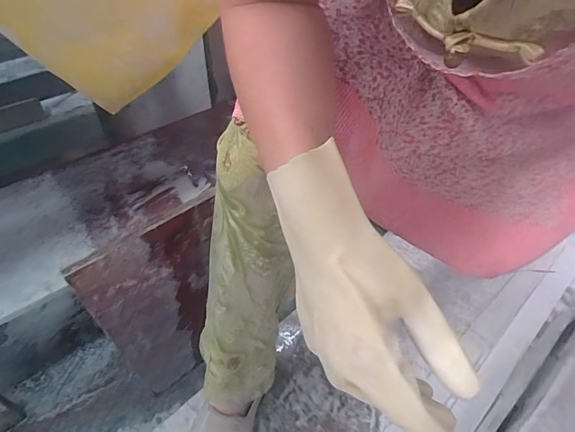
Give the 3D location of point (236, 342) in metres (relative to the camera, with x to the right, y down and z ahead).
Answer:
(-0.053, 0.130, 0.405)

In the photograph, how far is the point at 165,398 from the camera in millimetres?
779

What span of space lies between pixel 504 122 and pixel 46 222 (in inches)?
28.43

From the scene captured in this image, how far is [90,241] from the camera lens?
67.0cm

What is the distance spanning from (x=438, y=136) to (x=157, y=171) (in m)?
0.57

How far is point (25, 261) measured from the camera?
0.65 m

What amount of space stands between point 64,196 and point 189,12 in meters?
0.45

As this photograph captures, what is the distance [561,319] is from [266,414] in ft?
1.60

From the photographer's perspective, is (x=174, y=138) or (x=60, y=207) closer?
(x=60, y=207)

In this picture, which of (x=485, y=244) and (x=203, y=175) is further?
(x=203, y=175)

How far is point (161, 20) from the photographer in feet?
1.43

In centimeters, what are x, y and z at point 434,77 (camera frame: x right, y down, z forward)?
(14.2, -13.6, 38.2)

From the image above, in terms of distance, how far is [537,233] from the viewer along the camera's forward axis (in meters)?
0.44

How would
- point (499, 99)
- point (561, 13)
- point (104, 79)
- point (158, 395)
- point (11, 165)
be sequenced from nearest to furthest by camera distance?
point (561, 13) < point (499, 99) < point (104, 79) < point (158, 395) < point (11, 165)

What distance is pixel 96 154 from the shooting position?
2.655 ft

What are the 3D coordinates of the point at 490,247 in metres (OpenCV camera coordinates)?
(0.225, 0.034, 0.442)

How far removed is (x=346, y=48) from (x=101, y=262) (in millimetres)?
417

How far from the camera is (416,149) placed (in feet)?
1.40

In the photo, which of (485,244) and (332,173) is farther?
(485,244)

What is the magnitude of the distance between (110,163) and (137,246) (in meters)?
0.33

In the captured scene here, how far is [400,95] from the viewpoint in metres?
0.36

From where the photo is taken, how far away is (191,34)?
0.46 metres

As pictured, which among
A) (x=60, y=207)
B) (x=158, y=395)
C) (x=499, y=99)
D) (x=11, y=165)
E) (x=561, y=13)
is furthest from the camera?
(x=11, y=165)
